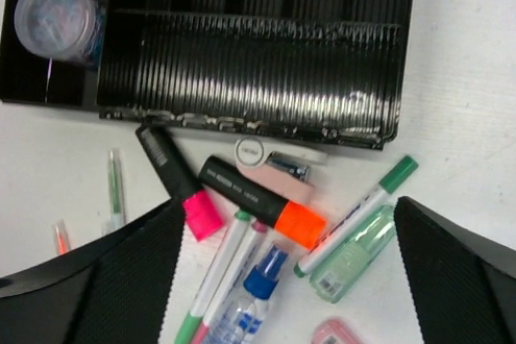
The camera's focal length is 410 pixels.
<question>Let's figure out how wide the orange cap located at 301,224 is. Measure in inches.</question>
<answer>1.3 in</answer>
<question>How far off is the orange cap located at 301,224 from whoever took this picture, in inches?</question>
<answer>11.8 in</answer>
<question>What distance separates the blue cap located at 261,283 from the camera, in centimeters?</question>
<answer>29.6 cm</answer>
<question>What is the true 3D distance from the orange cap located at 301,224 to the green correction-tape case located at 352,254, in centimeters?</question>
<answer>4.3 cm</answer>
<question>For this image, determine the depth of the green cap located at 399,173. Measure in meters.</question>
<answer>0.296 m</answer>
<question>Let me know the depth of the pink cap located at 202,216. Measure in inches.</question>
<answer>12.4 in</answer>
